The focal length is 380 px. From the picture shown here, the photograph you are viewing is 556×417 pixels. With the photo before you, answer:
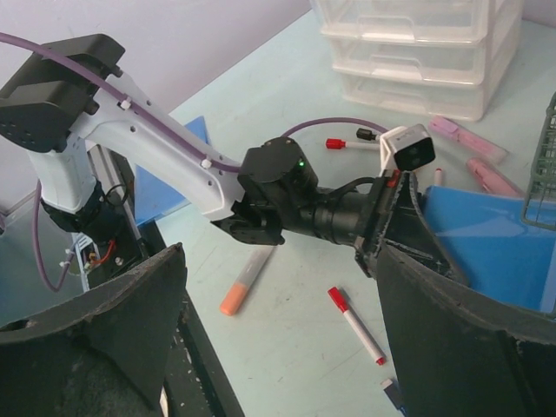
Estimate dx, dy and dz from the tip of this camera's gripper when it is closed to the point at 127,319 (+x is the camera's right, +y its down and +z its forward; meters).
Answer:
(-0.037, 0.010, -0.059)

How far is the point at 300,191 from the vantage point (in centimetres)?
36.9

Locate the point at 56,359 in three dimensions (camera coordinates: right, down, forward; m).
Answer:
(-0.037, 0.025, 0.063)

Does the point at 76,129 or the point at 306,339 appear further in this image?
the point at 306,339

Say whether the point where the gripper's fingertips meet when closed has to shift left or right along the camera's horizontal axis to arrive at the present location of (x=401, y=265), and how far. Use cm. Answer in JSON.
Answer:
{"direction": "right", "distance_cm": 3.8}

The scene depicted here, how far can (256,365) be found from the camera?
463mm

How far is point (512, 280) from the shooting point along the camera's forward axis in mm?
294

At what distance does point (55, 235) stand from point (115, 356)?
796 millimetres

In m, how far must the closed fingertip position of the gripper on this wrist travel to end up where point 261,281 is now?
0.39

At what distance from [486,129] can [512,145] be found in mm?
44

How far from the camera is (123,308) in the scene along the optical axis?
89 millimetres

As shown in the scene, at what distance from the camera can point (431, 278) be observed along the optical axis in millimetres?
104

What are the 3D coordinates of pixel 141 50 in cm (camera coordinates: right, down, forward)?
(-30.2, -34.8, 82.8)

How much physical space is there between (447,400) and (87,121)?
34.7 cm

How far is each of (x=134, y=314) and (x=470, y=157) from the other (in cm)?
51.7

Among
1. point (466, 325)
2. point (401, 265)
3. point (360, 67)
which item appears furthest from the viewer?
point (360, 67)

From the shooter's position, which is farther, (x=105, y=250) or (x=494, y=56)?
(x=105, y=250)

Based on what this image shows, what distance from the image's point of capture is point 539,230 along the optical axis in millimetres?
292

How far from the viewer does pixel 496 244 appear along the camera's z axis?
311mm

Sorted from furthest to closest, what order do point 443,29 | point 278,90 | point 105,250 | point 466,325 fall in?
1. point 278,90
2. point 105,250
3. point 443,29
4. point 466,325

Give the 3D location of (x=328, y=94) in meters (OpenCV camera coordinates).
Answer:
(0.094, -0.210, 0.687)

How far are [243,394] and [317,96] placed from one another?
0.51 meters

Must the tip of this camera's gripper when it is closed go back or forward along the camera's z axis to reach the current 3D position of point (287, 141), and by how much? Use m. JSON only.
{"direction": "forward", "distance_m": 0.218}

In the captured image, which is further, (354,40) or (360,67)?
(360,67)

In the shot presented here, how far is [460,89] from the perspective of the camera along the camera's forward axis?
19.98 inches

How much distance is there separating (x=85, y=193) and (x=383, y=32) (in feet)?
1.58

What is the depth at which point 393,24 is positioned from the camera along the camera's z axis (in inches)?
18.96
